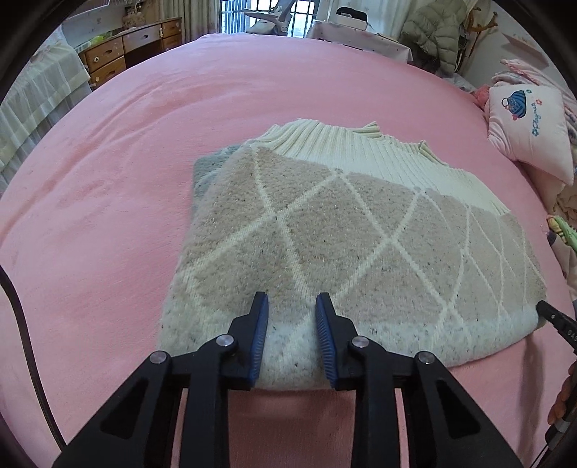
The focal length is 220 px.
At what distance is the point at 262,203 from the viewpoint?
144 mm

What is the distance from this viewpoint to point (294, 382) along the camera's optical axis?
3.88 inches

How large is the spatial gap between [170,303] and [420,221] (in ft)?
0.614

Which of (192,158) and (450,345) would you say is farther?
(192,158)

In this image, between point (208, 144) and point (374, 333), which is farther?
point (208, 144)

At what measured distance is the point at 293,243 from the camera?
0.136 meters

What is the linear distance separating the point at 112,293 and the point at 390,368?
178 mm

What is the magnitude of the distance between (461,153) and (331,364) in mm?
459

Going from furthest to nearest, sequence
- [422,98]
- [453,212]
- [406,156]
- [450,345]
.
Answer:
[422,98], [406,156], [453,212], [450,345]

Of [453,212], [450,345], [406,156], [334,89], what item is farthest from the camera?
[334,89]

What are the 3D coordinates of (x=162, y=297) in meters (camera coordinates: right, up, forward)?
(-0.086, -0.037, 0.132)

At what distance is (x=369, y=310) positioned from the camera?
11.9 cm

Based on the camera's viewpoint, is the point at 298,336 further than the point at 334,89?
No

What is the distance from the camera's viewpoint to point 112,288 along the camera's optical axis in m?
0.127

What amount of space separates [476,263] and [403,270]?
0.318 ft

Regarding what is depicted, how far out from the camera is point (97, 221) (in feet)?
0.491

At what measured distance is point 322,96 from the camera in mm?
313

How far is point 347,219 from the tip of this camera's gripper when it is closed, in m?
0.071

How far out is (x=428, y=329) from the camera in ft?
0.367

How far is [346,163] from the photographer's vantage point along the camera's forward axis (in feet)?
0.631

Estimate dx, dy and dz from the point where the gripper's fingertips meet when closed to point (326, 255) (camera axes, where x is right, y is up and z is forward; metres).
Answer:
(0.024, 0.028, 0.006)

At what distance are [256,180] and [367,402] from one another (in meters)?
0.146

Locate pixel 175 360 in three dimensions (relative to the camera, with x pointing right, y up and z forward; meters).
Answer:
(-0.043, -0.045, 0.069)

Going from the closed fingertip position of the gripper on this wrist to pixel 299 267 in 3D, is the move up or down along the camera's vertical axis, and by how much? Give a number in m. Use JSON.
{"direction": "up", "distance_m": 0.021}

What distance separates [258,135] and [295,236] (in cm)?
15.5

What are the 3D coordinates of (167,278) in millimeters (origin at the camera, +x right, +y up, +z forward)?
(-85, -25, 139)

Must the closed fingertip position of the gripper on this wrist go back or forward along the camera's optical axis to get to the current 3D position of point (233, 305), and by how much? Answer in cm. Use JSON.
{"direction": "back", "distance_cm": 2.4}
